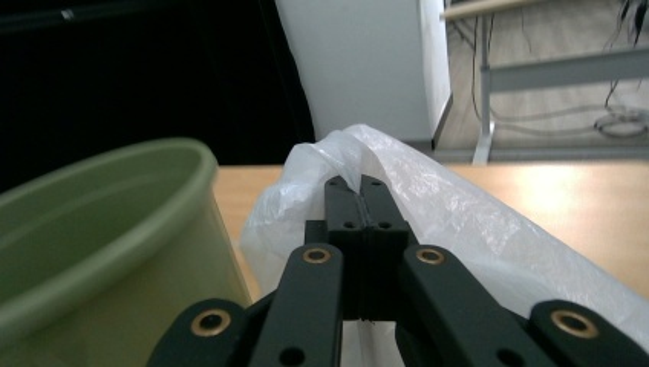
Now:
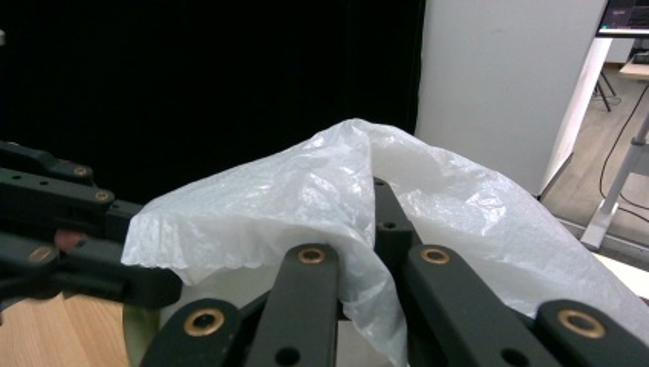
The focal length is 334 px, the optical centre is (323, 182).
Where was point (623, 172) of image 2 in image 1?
[484, 95]
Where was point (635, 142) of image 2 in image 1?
[483, 69]
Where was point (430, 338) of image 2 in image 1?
on the gripper
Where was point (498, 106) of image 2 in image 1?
[369, 74]
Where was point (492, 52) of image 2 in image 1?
[345, 29]
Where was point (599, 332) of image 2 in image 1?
on the gripper
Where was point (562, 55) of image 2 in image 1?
[401, 15]
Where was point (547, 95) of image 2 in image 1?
[403, 52]
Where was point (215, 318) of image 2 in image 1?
on the gripper
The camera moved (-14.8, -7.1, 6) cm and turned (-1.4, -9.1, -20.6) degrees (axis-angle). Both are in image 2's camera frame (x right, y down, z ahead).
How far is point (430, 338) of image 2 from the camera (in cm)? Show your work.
Same point in image 1: it moves with the camera, so can't triangulate
Depth ≈ 6.2 cm
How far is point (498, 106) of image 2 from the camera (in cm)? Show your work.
Same point in image 1: (369, 74)
Lens distortion: small
Without the rotation = (369, 74) rotated by (1.4, 9.1, 20.6) degrees = (463, 94)
Shift in x = 463 − 498 = -35 px
Pixels from centre = 463 − 323 = 140 px
Depth = (focal length × move right − pixels from centre × move ahead) ÷ shift = (334 × (-14.8) − 140 × 6) ÷ (-35) = (-4943.2 − 840) ÷ (-35) = -5783.2 ÷ (-35) = 165.2 cm
